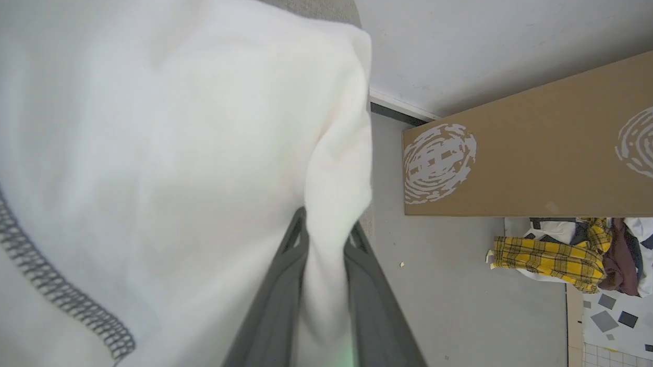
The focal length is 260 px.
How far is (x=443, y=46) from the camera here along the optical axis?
440 millimetres

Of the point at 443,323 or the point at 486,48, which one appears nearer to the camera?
the point at 486,48

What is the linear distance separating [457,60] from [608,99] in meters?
0.245

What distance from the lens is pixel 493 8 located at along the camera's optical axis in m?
0.351

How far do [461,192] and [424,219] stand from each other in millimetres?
190

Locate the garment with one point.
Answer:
(164, 166)

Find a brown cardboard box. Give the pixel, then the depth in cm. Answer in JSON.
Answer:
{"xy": [535, 150], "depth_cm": 47.7}

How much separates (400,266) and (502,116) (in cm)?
43.1

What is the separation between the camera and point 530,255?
0.851 metres

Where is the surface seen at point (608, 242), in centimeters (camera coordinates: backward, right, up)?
(-80.3, 91.9, -19.3)

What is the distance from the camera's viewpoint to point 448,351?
76.2 centimetres

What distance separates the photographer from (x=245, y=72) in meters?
0.138

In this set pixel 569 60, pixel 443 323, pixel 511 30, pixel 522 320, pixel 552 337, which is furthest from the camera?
pixel 552 337

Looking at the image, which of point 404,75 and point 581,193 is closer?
point 581,193

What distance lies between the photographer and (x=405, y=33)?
0.412 metres

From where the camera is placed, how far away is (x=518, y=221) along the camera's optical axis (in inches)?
36.39

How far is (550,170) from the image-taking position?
0.456m

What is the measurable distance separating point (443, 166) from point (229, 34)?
0.596 meters

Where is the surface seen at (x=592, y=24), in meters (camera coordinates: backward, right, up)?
(-0.364, 0.402, 0.241)
